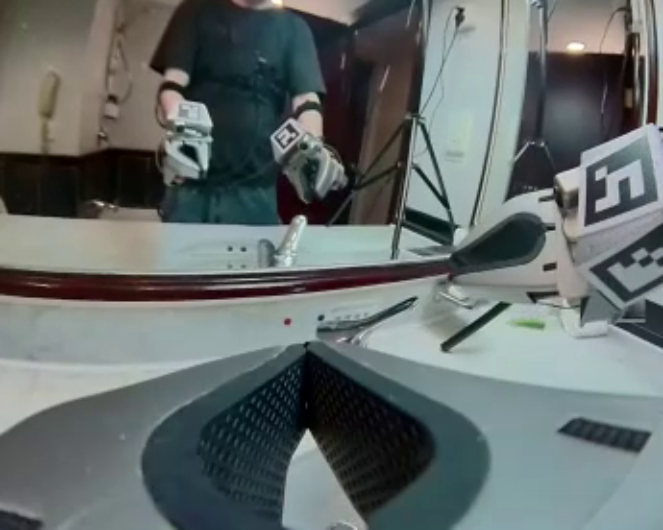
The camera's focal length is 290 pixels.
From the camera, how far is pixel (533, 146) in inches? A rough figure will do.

30 inches

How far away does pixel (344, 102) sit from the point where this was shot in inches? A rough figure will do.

70 inches

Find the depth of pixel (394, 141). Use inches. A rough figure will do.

33 inches

